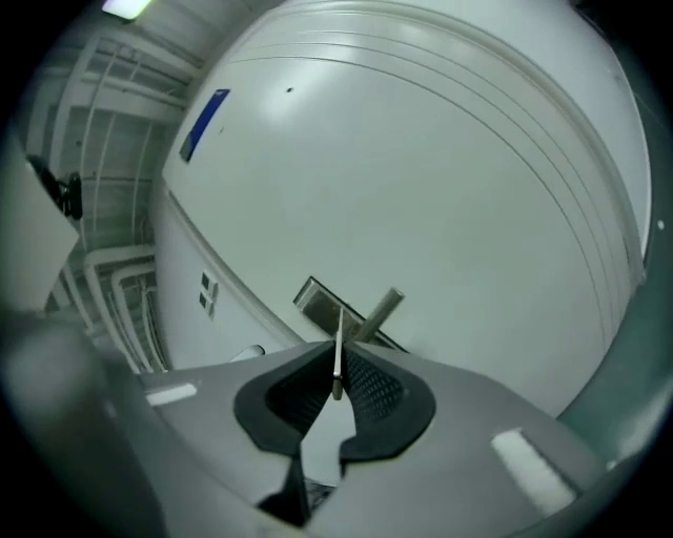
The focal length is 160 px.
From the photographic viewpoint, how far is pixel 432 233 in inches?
8.98

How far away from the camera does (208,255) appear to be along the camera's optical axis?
0.445 meters

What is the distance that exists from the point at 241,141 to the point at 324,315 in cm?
44.4

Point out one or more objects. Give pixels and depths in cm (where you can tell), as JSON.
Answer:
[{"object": "lock plate", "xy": [314, 301], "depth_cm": 28.6}, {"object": "key", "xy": [338, 357]}]

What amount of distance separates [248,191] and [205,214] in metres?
0.172

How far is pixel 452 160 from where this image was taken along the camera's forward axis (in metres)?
0.201

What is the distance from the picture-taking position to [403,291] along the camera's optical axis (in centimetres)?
25.1

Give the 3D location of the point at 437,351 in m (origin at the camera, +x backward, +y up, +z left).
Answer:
(-0.247, -0.166, -0.185)

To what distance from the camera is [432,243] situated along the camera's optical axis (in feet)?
0.754

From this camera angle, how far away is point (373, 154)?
234mm

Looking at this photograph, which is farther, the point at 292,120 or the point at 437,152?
the point at 292,120

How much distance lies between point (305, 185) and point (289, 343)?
15.24 inches

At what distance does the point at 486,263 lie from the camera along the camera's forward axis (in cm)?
20.8

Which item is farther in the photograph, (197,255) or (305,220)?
(197,255)

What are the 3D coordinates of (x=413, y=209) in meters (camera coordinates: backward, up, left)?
(-0.231, 0.085, -0.118)

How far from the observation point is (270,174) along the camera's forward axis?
0.928 ft

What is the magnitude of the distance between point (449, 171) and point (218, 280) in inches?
26.94
